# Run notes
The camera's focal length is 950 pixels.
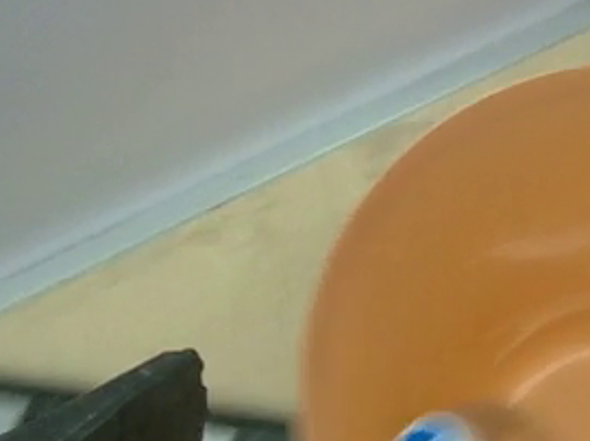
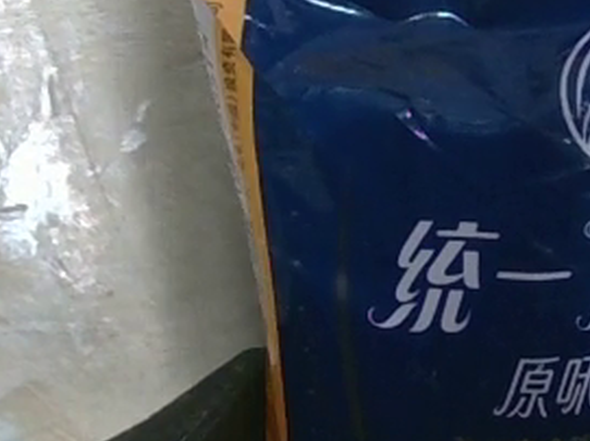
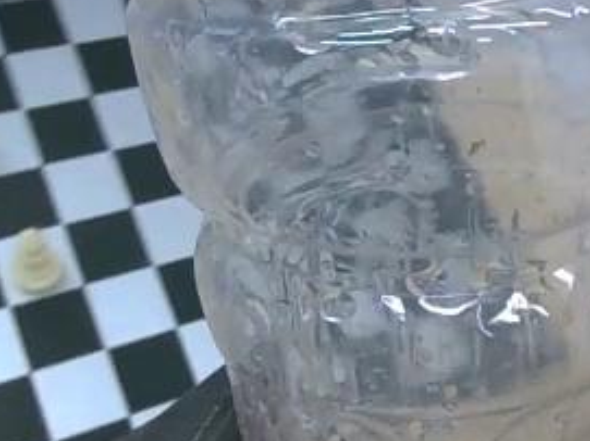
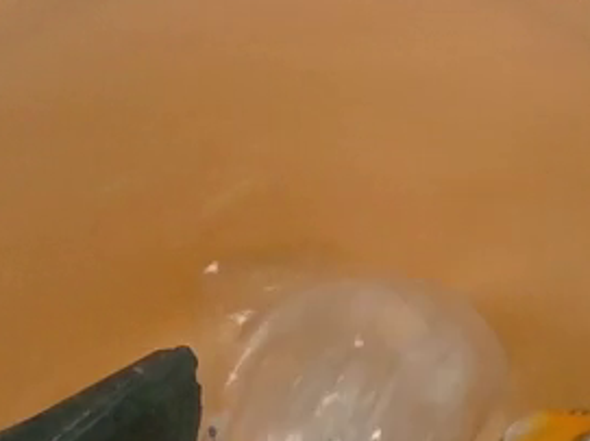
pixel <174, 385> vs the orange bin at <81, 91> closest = Pixel <174, 385>
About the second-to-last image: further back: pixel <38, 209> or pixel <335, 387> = Pixel <38, 209>
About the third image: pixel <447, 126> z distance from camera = 0.119m
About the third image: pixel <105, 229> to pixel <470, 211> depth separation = 0.398m
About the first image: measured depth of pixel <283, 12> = 0.598m
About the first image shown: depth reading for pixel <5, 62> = 0.568m
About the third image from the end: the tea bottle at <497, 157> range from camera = 0.089m
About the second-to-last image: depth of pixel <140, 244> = 0.513m
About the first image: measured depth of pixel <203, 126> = 0.656m
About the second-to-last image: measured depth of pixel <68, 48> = 0.560m
